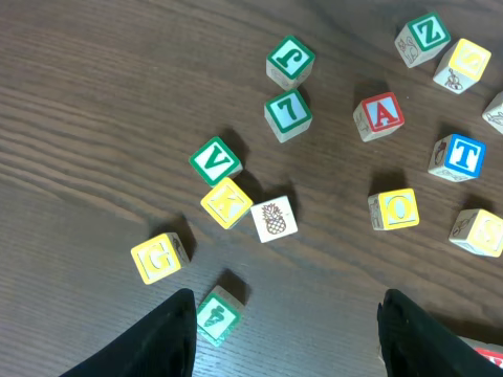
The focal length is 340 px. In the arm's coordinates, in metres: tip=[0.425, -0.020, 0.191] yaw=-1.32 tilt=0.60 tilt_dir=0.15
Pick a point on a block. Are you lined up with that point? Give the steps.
Block: pixel (463, 64)
Where the gripper would land, going straight down: (267, 260)
Offset right in the picture ≈ 0.162 m
Offset up in the picture ≈ 0.166 m
Picture right, in the arm's axes = (cos(yaw), sin(yaw)) = (cos(-1.32), sin(-1.32)) = (0.248, -0.969)
Picture up, in the arm's axes = (-sin(yaw), cos(yaw)) = (0.969, 0.248)
Move = offset right × picture right + offset up × picture up = 0.162 × (0.248, -0.969) + 0.166 × (0.969, 0.248) = (0.201, -0.116) m
New position = tip + move = (0.425, -0.020) + (0.201, -0.116) = (0.626, -0.136) m
Distance to move = √(0.201² + (-0.116)²) = 0.232 m
Lined up (within 0.02 m)? 0.232 ≥ 0.02, so no
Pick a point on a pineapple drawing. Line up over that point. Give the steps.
Pineapple drawing: pixel (275, 220)
Where the gripper would land, going straight down: (267, 260)
Offset right in the picture ≈ 0.004 m
Offset up in the picture ≈ 0.033 m
Picture right, in the arm's axes = (cos(yaw), sin(yaw)) = (cos(-1.32), sin(-1.32)) = (0.248, -0.969)
Picture up, in the arm's axes = (-sin(yaw), cos(yaw)) = (0.969, 0.248)
Move = offset right × picture right + offset up × picture up = 0.004 × (0.248, -0.969) + 0.033 × (0.969, 0.248) = (0.033, 0.004) m
New position = tip + move = (0.425, -0.020) + (0.033, 0.004) = (0.458, -0.016) m
Distance to move = √(0.033² + 0.004²) = 0.033 m
Already lined up (within 0.02 m)? 0.033 ≥ 0.02, so no
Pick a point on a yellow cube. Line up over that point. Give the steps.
Yellow cube: pixel (225, 202)
Where the gripper would land, going straight down: (267, 260)
Offset right in the picture ≈ -0.035 m
Offset up in the picture ≈ 0.046 m
Picture right, in the arm's axes = (cos(yaw), sin(yaw)) = (cos(-1.32), sin(-1.32)) = (0.248, -0.969)
Picture up, in the arm's axes = (-sin(yaw), cos(yaw)) = (0.969, 0.248)
Move = offset right × picture right + offset up × picture up = -0.035 × (0.248, -0.969) + 0.046 × (0.969, 0.248) = (0.036, 0.045) m
New position = tip + move = (0.425, -0.020) + (0.036, 0.045) = (0.461, 0.025) m
Distance to move = √(0.036² + 0.045²) = 0.058 m
Already lined up (within 0.02 m)? 0.058 ≥ 0.02, so no
